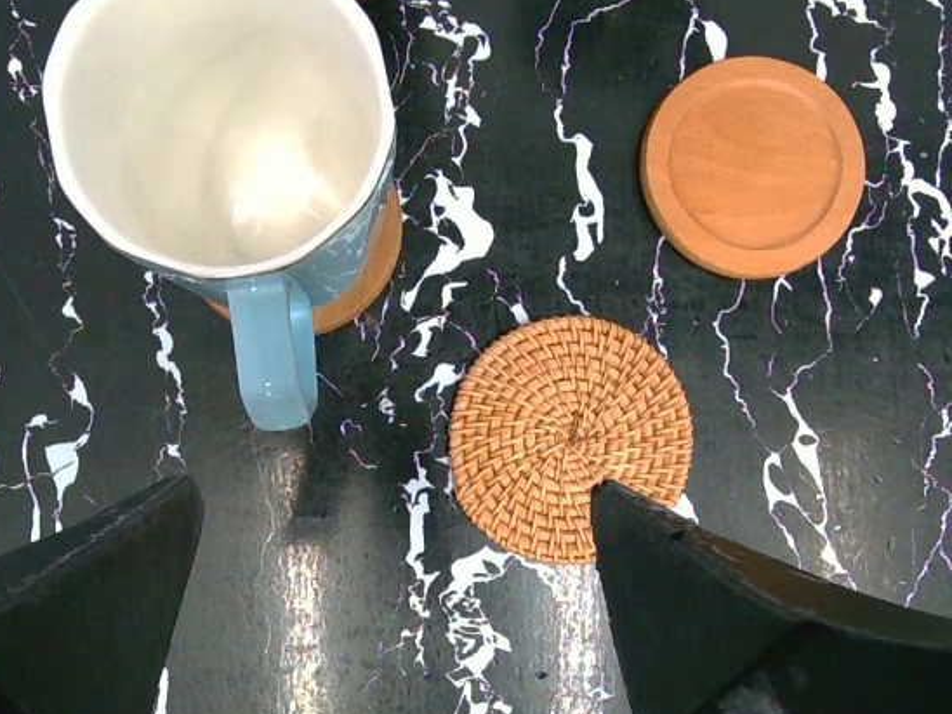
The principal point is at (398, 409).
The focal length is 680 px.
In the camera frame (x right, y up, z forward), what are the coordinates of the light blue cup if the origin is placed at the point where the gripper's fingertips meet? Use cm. (-5.9, 11.9, 8.0)
